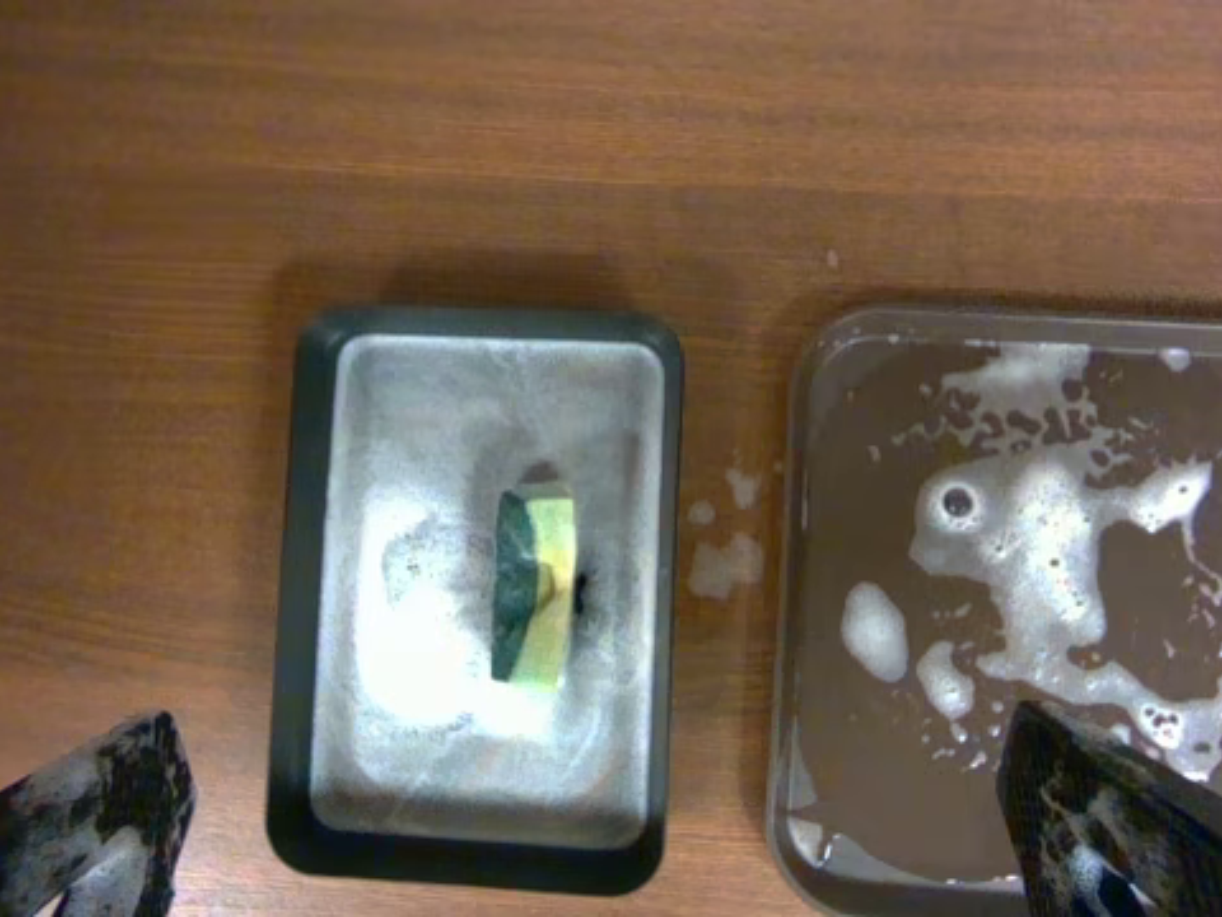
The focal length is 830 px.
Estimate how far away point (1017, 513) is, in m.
0.414
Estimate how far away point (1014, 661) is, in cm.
41.0
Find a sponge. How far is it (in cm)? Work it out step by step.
Position in the image: (533, 602)
Edges: (494, 583), (573, 587)
Apparent size = √((573 − 494)² + (587 − 583)²) = 79 px
Physical size ≈ 3.7 cm
Distance from the camera = focal length × physical size / apparent size = 830 × 3.7 / 79 = 38.9 cm
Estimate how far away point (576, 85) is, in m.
0.445
